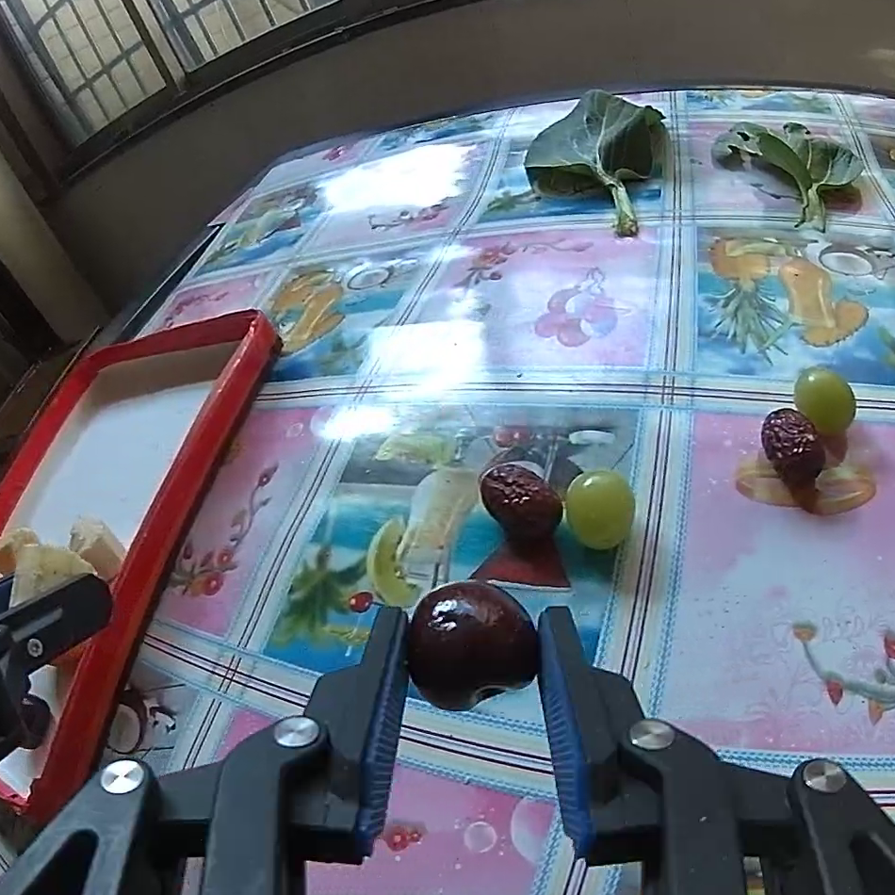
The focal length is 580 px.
Prompt: The dark red jujube is the destination. Which way should the tray at (174, 480) be pushed: left or right?
Response: right

Prompt: With the tray at (174, 480) as the goal, is the required motion of the green grape to the left or to the right in the image?
Response: left

Prompt: Suppose the fingers open to 0.06 meters. Is the green grape too wide to slip between them? True or false?
Response: False

